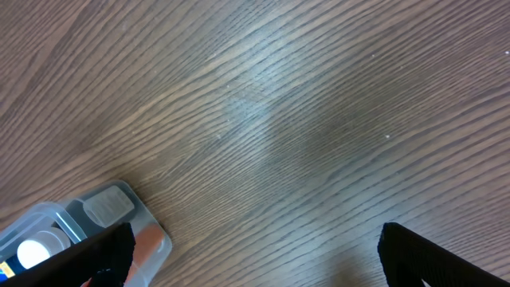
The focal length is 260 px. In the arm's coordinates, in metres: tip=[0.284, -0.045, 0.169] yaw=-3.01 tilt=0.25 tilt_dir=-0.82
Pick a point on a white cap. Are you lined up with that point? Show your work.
White cap: at (49, 242)
Going straight down, the gripper lands at: (279, 137)
Gap right in the picture: about -0.179 m
Gap up in the picture: about -0.072 m
Picture right, in the arm's axes = (cos(yaw), sin(yaw)) = (cos(-3.01), sin(-3.01)) = (-0.991, -0.131)
Picture up, in the arm's axes = (-sin(yaw), cos(yaw)) = (0.131, -0.991)
Move = gap right * picture right + gap up * picture up = -0.179 * (-0.991, -0.131) + (-0.072) * (0.131, -0.991) = (0.168, 0.095) m
New position = tip + move = (0.284, -0.045) + (0.168, 0.095) = (0.452, 0.050) m
Distance to move = sqrt(0.168^2 + 0.095^2) = 0.193 m
Lined up (within 0.02 m)? 0.193 >= 0.02, so no
